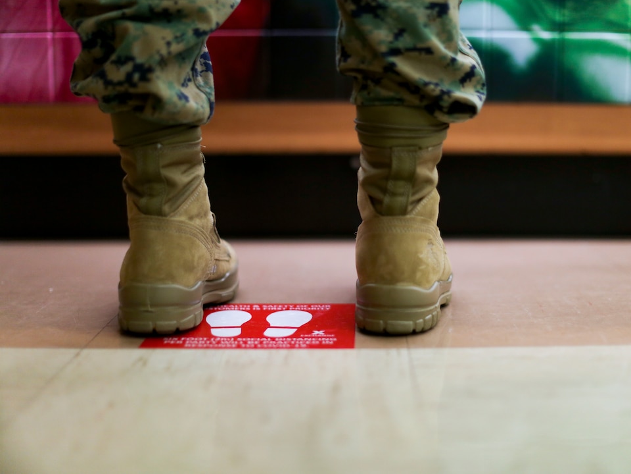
* **camera-to-red floor decal distance (m):** 1.121
* **camera depth of the spot at (357, 41) (m):** 1.031
* **the tan combat boot near (399, 240) depth from viewpoint (m):** 1.078
* **estimated depth of the spot at (479, 405) (m):** 0.915
* **the boot rubber sole near (171, 304) range from camera (m):** 1.072
